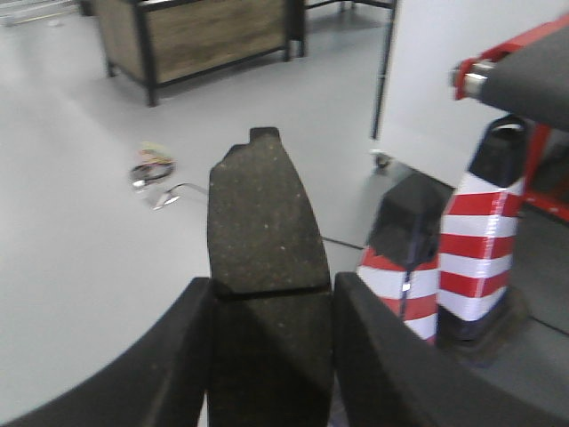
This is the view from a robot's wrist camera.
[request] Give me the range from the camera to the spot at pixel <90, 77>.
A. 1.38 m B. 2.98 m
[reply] B
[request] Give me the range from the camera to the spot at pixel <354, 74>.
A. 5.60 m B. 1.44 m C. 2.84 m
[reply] C
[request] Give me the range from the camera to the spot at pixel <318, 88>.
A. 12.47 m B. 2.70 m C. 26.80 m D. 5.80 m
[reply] B
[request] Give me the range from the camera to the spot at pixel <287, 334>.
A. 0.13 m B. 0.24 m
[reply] A
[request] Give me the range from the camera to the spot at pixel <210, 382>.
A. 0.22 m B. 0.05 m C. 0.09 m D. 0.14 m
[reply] D
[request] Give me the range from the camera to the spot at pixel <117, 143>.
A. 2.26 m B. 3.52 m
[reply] A
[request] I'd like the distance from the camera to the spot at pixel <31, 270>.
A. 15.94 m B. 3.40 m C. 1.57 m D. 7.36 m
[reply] C
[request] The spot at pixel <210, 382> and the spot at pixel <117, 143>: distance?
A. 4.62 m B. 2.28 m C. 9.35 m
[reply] B
